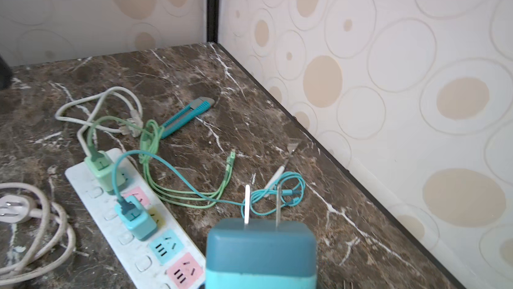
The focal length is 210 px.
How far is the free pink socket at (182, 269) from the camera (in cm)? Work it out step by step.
Real size: about 3.4 cm
Edges: (176, 261), (193, 283)
Size in the image = sqrt((193 - 176)^2 + (283 - 261)^2) = 28 px
Distance = focal length * real size / size in the image = 210 * 3.4 / 28 = 25.5 cm
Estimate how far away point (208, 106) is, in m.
0.48
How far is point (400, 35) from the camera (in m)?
0.34
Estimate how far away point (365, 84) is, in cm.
40.8
